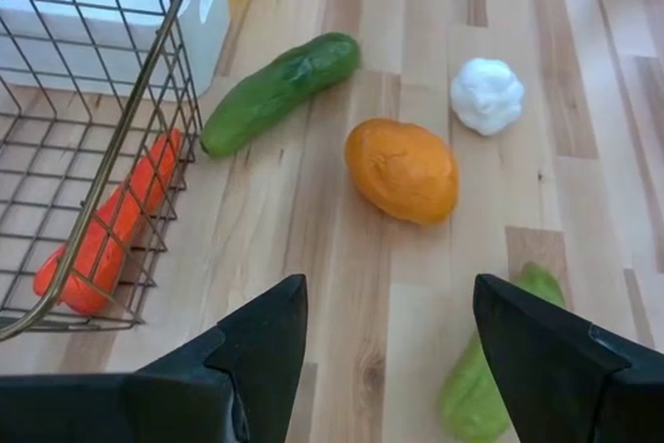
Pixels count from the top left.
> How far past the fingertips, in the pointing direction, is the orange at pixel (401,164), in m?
0.158
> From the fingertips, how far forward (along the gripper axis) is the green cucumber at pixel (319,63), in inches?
10.0
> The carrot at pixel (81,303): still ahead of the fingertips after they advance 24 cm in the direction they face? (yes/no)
no
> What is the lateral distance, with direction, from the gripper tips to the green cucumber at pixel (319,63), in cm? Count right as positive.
-4.0
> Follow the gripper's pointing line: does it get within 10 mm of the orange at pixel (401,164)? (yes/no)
no
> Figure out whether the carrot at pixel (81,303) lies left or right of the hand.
left
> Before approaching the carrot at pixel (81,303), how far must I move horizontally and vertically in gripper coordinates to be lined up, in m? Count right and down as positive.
(-0.176, 0.071)
